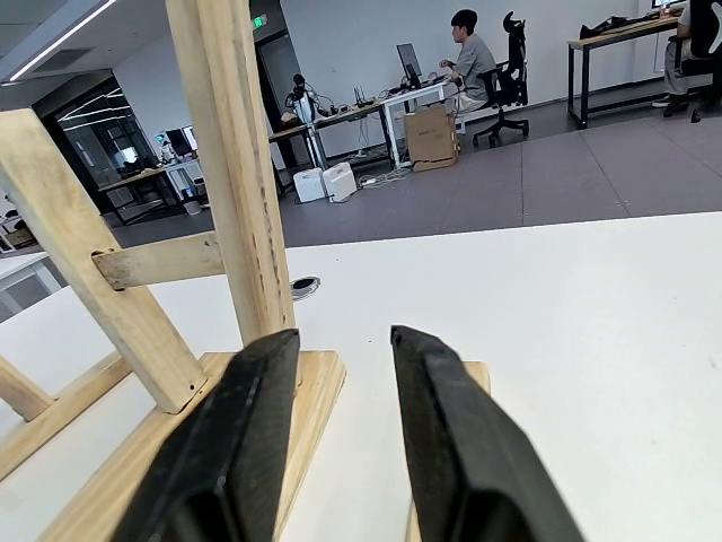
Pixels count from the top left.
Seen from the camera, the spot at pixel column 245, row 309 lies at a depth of 7.3in.
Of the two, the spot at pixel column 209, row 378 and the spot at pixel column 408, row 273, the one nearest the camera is the spot at pixel column 209, row 378.
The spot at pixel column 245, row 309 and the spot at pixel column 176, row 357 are 4.5in apart.
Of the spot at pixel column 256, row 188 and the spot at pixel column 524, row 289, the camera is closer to the spot at pixel column 256, row 188.
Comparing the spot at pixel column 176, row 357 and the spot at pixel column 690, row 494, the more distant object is the spot at pixel column 176, row 357.
